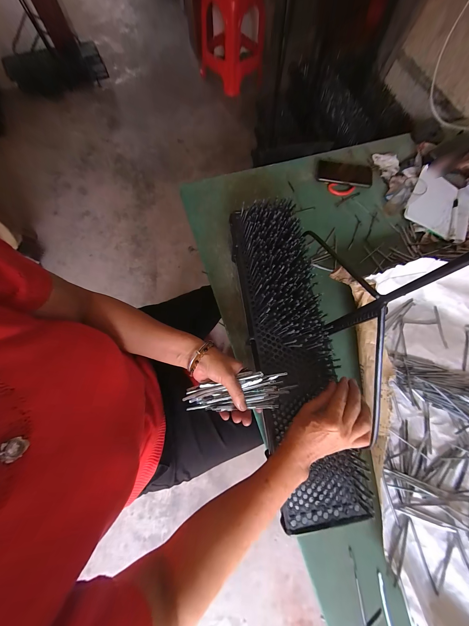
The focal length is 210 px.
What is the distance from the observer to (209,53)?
5.546ft

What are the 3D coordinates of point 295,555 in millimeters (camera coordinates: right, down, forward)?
(251, 1005, 852)

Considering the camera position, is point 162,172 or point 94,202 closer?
point 94,202

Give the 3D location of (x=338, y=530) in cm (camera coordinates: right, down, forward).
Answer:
(19.5, 40.9, 38.6)

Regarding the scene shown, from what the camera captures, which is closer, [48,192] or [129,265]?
[129,265]

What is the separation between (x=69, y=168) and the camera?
1479 mm

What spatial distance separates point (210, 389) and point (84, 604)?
21.9 centimetres

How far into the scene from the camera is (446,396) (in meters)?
0.459

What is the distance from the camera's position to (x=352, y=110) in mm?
870

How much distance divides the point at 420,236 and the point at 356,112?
2.302 feet

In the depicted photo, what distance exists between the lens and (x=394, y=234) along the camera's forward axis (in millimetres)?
599

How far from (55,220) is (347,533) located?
6.204 ft

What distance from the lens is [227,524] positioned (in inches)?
10.28

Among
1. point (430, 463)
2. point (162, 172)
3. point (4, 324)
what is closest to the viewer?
point (4, 324)

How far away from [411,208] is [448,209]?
0.126 meters

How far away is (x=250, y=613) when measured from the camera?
0.790m

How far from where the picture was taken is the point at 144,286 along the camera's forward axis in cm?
119.9

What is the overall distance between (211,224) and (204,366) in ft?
1.294

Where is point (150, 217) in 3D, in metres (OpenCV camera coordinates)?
(-0.541, -0.617, 1.330)

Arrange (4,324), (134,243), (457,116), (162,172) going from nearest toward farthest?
(4,324) → (457,116) → (134,243) → (162,172)

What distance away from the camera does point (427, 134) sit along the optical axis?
2.430 feet

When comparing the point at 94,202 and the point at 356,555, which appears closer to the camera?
the point at 356,555

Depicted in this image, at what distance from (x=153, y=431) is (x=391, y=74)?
67.38 inches
